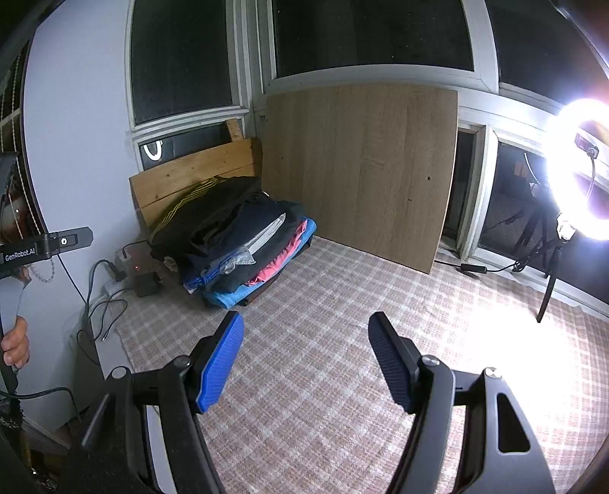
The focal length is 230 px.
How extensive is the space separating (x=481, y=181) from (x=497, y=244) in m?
0.20

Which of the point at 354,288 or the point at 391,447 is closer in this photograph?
the point at 391,447

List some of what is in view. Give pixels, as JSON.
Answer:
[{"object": "bright ring light", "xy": [582, 167]}]

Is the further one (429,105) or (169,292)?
(169,292)

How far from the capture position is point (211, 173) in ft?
2.01

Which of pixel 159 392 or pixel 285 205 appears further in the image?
pixel 285 205

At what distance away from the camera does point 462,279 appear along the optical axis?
0.45 m

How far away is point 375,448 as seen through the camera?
206 mm

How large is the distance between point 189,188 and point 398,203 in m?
0.53

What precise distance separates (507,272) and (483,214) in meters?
0.17

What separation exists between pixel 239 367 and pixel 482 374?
0.34 metres

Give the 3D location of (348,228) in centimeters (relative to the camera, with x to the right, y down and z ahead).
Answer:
(10.5, -6.1, 57.0)

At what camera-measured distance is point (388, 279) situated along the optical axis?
47.3cm

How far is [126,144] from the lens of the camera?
411 mm

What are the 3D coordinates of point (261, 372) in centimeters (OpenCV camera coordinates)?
(-6.6, 17.7, 31.5)

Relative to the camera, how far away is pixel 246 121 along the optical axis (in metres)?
0.69

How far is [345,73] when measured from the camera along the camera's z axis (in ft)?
1.48

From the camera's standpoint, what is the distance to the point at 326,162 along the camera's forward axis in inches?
21.64
